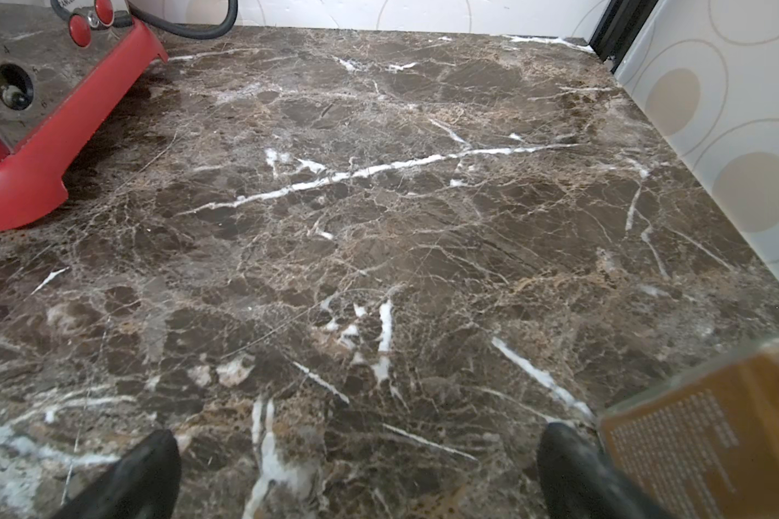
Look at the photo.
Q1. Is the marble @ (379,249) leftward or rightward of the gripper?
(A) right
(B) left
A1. A

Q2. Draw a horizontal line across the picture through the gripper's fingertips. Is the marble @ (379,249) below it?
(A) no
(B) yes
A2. A

